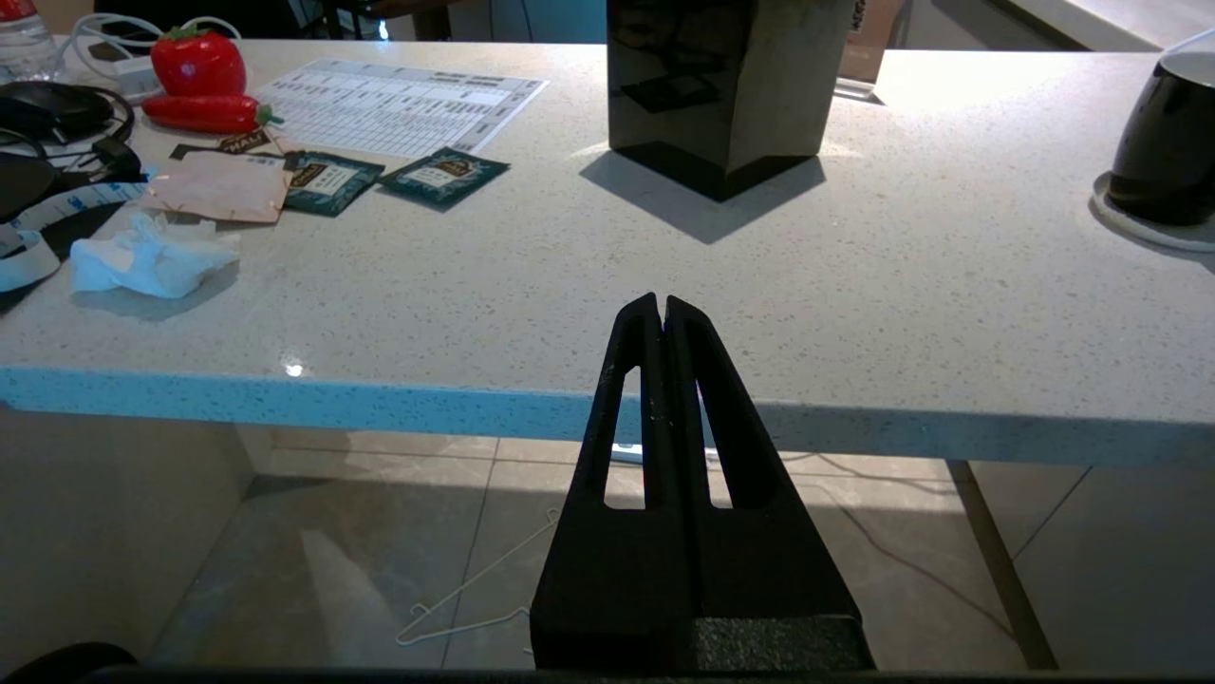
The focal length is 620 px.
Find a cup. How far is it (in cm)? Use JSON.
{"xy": [1167, 142], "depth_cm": 41.6}
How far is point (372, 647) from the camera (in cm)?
116.1
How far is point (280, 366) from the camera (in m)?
0.332
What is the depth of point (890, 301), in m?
0.383
